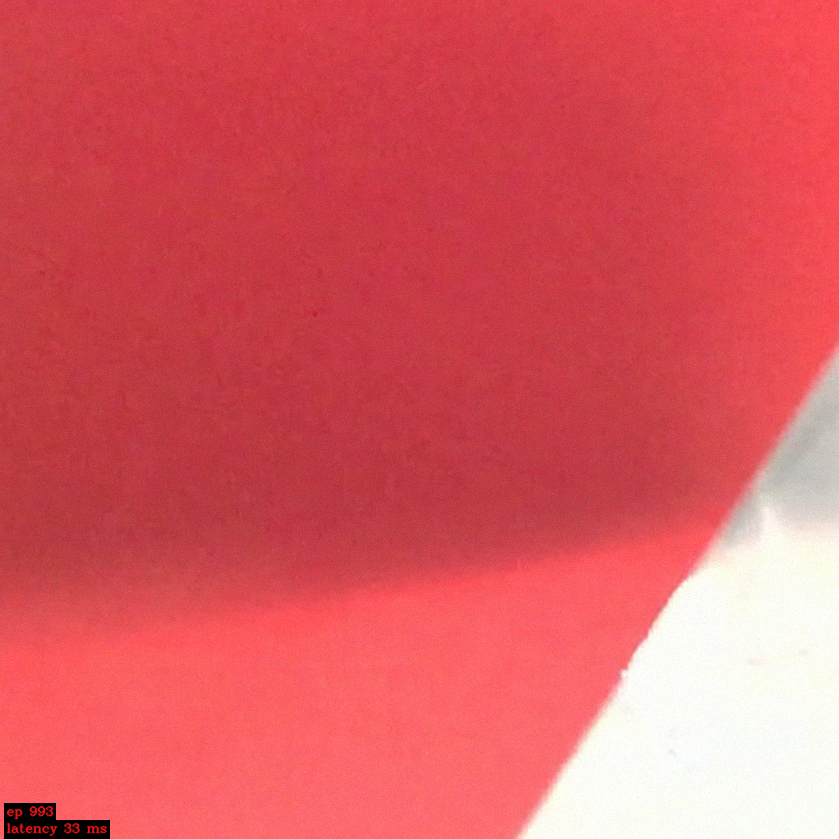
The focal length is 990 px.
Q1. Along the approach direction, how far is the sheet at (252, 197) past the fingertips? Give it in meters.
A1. In the gripper's forward direction, the gap from the tips to the sheet at (252, 197) measures 0.030m.

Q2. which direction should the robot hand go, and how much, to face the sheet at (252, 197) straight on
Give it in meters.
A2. The in-plane displacement between the gripper axis and the sheet at (252, 197) amounts to 0.017m to the left and 0.042m up.

